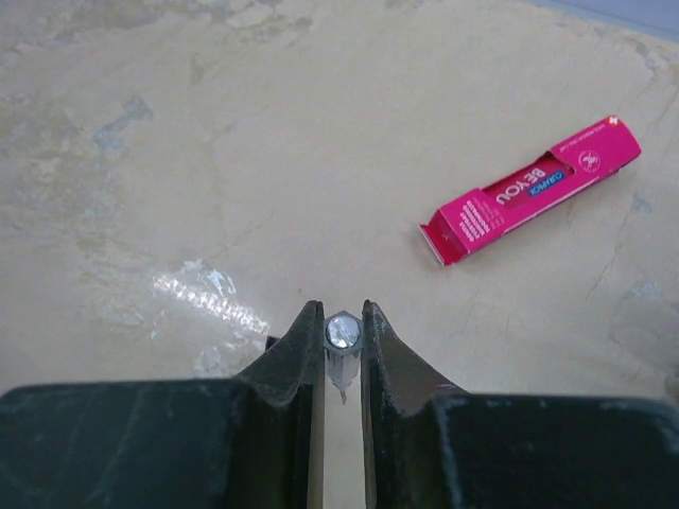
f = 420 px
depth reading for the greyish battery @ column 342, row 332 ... 118mm
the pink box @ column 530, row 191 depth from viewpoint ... 294mm
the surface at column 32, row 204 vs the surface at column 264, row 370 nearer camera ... the surface at column 264, row 370
